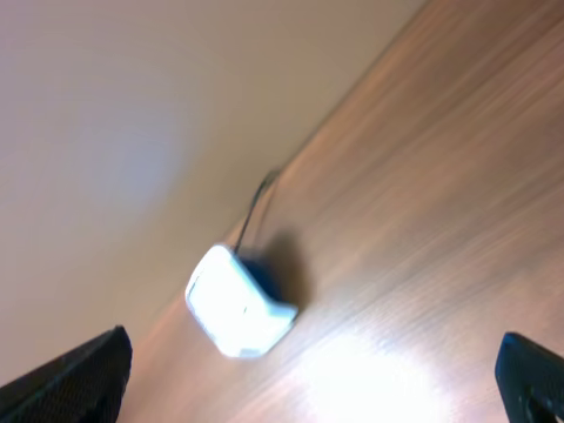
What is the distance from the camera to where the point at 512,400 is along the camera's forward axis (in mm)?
83

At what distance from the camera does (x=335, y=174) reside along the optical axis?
1.549ft

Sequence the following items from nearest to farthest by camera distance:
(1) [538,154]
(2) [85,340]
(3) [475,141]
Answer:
(1) [538,154], (3) [475,141], (2) [85,340]

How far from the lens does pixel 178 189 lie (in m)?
0.493

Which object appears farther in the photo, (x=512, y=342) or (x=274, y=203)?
(x=274, y=203)

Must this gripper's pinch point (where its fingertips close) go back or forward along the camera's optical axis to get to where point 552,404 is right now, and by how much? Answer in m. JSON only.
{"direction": "back", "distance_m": 0.025}

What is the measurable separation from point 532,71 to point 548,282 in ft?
0.613

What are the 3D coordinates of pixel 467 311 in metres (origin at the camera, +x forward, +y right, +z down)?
(0.336, 0.170, 0.092)

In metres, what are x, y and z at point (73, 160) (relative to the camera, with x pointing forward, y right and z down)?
(0.402, -0.210, -0.052)

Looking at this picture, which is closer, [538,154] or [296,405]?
[538,154]

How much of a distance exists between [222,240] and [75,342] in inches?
12.72

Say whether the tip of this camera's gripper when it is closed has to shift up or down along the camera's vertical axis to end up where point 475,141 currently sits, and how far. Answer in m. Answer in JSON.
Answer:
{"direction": "up", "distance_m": 0.102}

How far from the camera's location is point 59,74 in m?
0.333

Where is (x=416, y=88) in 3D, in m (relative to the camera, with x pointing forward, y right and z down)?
(0.404, 0.148, -0.134)

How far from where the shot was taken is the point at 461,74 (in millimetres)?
369

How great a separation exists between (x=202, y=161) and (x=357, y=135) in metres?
0.190

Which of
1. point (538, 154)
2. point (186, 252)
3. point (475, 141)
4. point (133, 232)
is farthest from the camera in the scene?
point (186, 252)

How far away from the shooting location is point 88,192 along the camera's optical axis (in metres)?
0.440

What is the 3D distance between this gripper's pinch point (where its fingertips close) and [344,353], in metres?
0.361

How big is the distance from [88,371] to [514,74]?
0.391 metres

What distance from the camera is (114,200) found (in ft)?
1.524

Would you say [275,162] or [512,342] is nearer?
[512,342]

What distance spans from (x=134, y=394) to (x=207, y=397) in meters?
0.254

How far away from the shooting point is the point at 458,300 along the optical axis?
34.2cm

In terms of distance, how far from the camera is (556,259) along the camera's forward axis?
290mm

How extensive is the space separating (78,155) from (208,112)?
0.137 metres

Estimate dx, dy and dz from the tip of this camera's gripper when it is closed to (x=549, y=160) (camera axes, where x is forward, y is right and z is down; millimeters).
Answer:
(208, 219, -78)
